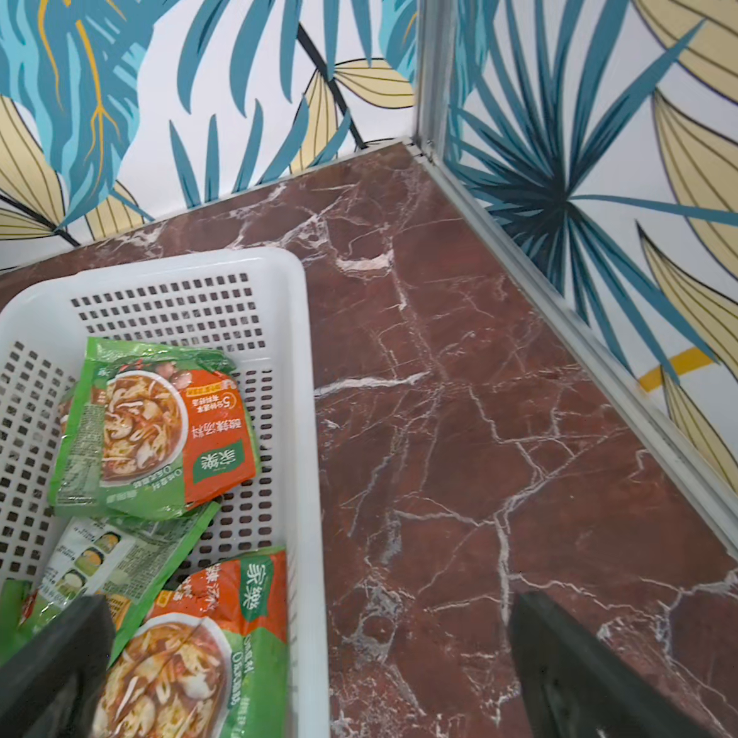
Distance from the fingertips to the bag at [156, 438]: 303 millimetres.
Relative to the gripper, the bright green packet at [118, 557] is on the left.
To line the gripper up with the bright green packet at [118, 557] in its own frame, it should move 148 millimetres left and 178 millimetres down.
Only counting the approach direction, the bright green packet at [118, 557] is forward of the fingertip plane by 170 millimetres.
